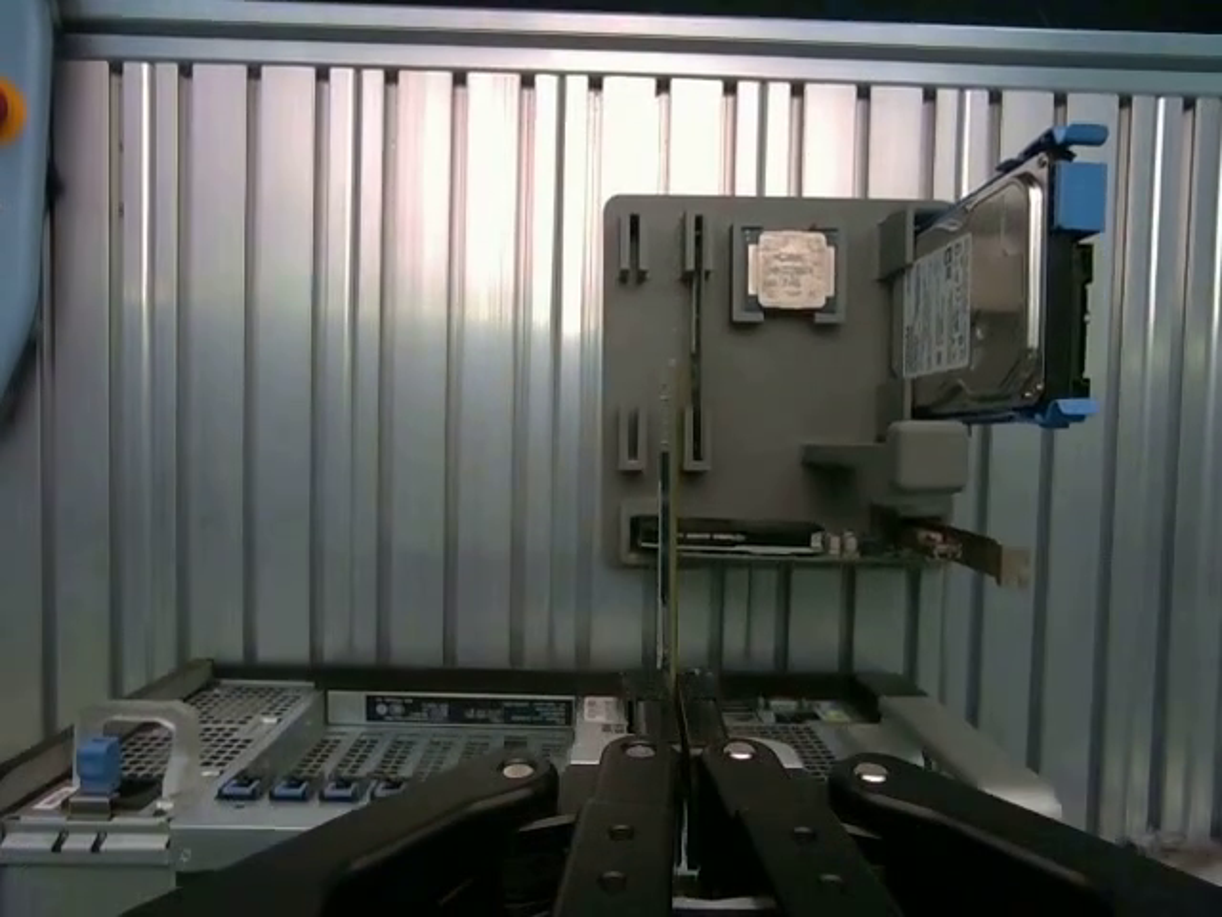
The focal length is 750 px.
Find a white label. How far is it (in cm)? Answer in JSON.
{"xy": [940, 277], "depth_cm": 37.2}
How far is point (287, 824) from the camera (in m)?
0.28
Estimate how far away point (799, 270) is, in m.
0.42
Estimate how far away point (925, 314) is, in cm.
38.9
